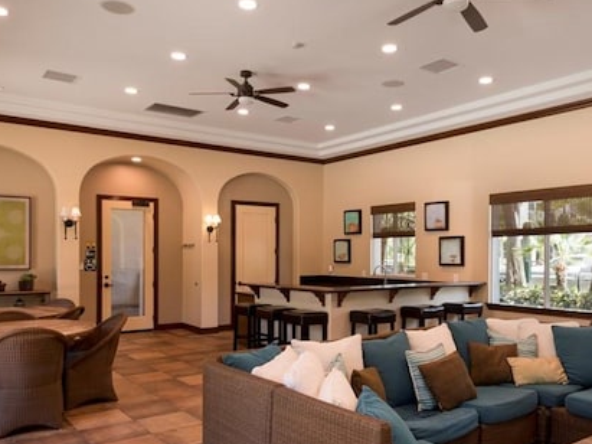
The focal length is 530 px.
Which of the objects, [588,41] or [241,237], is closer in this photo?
[588,41]

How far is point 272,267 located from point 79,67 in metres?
5.49

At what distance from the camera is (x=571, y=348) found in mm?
4071

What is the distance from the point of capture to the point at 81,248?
30.3 feet

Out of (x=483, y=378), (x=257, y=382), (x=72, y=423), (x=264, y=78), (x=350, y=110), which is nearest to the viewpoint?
(x=257, y=382)

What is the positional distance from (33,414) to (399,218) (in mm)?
6473

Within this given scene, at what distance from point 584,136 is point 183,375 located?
588cm

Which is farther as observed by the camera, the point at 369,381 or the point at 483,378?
the point at 483,378

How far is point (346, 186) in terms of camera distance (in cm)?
1055

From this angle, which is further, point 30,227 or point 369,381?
point 30,227

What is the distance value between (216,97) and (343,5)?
10.7 feet

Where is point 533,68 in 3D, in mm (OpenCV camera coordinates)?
(2779, -1791, 6089)

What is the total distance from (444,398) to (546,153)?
192 inches

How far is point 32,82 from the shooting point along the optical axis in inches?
277

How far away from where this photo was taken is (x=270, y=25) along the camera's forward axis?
5.06 meters

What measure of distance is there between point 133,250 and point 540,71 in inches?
285

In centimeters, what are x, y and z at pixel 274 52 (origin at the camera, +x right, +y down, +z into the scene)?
(-22, -179, 575)

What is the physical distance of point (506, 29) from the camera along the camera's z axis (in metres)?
5.02

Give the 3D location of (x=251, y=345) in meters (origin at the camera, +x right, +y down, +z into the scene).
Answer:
(-0.65, 1.82, 7.89)

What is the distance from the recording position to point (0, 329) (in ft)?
16.4

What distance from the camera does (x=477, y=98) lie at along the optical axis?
7.38m

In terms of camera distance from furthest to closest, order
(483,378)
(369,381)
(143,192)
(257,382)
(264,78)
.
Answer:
(143,192) → (264,78) → (483,378) → (369,381) → (257,382)

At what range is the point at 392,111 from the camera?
814cm
